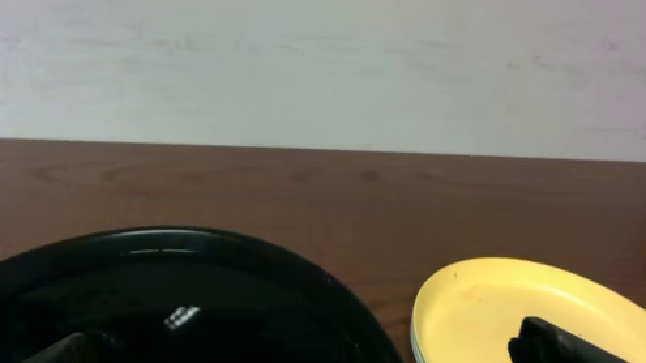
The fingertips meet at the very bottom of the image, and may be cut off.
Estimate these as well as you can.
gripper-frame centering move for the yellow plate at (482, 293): right by 15.3 cm, down by 13.7 cm
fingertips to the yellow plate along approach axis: 21.4 cm
